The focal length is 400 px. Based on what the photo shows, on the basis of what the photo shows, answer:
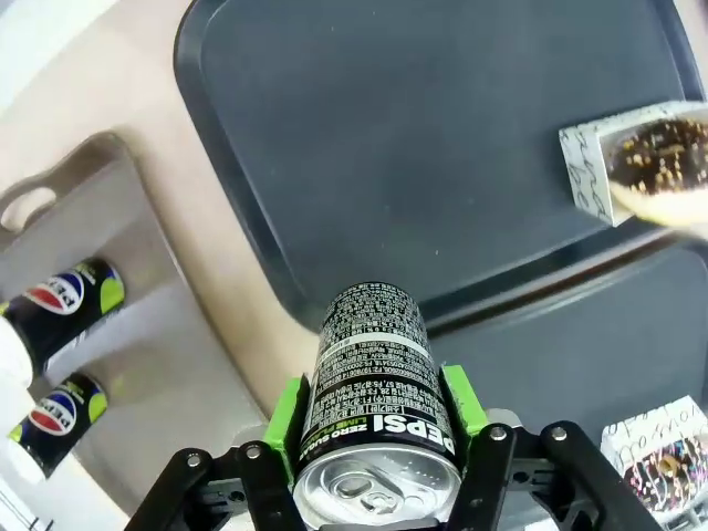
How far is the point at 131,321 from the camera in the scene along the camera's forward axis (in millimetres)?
296

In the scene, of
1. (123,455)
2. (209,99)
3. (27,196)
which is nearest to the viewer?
(209,99)

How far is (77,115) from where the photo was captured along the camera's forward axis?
9.54 inches

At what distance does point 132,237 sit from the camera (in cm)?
27.0

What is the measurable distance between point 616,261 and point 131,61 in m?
0.375

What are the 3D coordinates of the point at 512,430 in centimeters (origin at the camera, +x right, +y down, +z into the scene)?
(4.6, 4.6, 10.3)

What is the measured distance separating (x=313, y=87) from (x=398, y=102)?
0.172 feet

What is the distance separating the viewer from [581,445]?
0.301 ft

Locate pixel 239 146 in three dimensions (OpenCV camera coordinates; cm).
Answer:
(-7.3, -8.0, 24.2)

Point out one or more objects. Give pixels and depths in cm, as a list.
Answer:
- Pepsi can (371, 366): 13.2 cm

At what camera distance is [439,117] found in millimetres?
226

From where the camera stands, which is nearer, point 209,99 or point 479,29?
point 479,29

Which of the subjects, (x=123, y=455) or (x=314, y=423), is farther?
(x=123, y=455)

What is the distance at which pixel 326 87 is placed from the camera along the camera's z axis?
22.5 centimetres

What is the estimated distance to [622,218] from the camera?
0.605 ft

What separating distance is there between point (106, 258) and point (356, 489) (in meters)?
0.273

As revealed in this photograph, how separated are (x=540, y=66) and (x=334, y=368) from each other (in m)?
0.213

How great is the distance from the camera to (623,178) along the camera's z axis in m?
0.173
